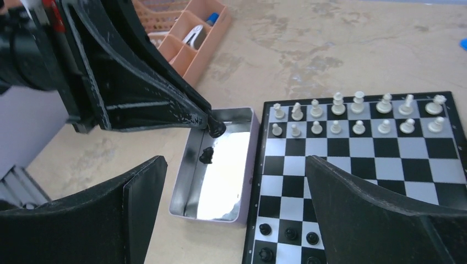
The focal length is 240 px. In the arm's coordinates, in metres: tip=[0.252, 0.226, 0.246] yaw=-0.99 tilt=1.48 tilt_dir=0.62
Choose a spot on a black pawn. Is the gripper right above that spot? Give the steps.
Black pawn: pixel (311, 236)
Where the gripper would land: (290, 229)
Gap right in the image ≈ 0.027 m
Gap up in the image ≈ -0.010 m
Image right, in the arm's axes = (cos(yaw), sin(yaw)) = (cos(-0.99), sin(-0.99)) = (0.549, -0.836)
Image up, in the arm's axes = (-sin(yaw), cos(yaw)) = (0.836, 0.549)
Move = gap right × image right + gap up × image up = 0.027 × (0.549, -0.836) + (-0.010) × (0.836, 0.549) = (0.006, -0.028) m
Target = tip + move = (0.252, 0.226) + (0.006, -0.028) = (0.258, 0.198) m
Length of the move = √(0.006² + (-0.028)²) = 0.029 m
Lined up (within 0.02 m)? 0.029 ≥ 0.02, so no
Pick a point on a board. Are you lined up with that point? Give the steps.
Board: pixel (412, 163)
Where the gripper would land: (290, 229)
Gap right in the image ≈ 0.170 m
Gap up in the image ≈ 0.071 m
Image right, in the arm's axes = (cos(yaw), sin(yaw)) = (cos(-0.99), sin(-0.99)) = (0.549, -0.836)
Image up, in the arm's axes = (-sin(yaw), cos(yaw)) = (0.836, 0.549)
Move = gap right × image right + gap up × image up = 0.170 × (0.549, -0.836) + 0.071 × (0.836, 0.549) = (0.153, -0.103) m
Target = tip + move = (0.252, 0.226) + (0.153, -0.103) = (0.405, 0.123) m
Length of the move = √(0.153² + (-0.103)²) = 0.184 m
Lined up (within 0.02 m)? 0.184 ≥ 0.02, so no
